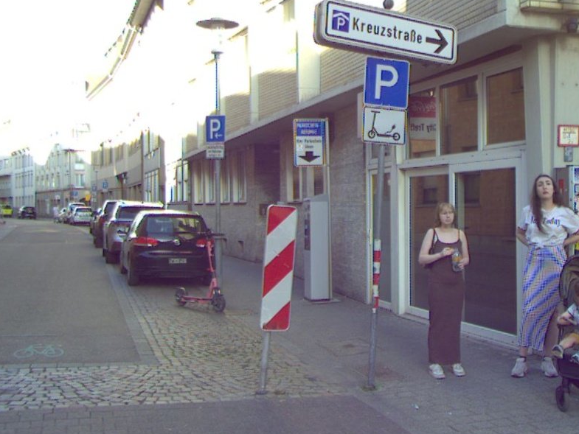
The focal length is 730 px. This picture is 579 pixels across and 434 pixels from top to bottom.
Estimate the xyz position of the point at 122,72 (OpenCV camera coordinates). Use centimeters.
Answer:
(-1223, -1021, 5365)

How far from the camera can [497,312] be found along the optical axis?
10.2 metres

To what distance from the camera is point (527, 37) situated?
7089 millimetres

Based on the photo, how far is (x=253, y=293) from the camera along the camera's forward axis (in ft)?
19.9

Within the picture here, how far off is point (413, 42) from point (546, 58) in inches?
57.0

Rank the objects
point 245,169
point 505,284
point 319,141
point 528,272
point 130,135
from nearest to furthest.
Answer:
point 528,272 < point 505,284 < point 319,141 < point 245,169 < point 130,135

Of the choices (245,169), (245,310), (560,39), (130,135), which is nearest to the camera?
(245,310)

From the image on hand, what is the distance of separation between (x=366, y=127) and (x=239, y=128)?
422 inches

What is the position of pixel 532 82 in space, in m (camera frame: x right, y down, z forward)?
(2.37, -1.26, 7.01)

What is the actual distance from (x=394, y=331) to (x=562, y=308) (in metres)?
3.06

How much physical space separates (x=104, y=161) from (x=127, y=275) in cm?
5327

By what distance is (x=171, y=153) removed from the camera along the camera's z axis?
30979mm

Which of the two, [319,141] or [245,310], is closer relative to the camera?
[245,310]

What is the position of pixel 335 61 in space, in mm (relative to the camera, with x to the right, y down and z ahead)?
(754, -2435, 11764)

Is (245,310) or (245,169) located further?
(245,169)

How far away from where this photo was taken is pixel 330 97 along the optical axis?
11.5 metres

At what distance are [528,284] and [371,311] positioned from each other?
3.70 m

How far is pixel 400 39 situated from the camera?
21.1 ft

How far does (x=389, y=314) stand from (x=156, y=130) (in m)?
27.9

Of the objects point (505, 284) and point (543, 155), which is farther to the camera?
point (505, 284)

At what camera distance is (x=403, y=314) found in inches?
376

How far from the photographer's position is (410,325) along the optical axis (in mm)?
8994

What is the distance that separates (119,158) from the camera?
55478 millimetres
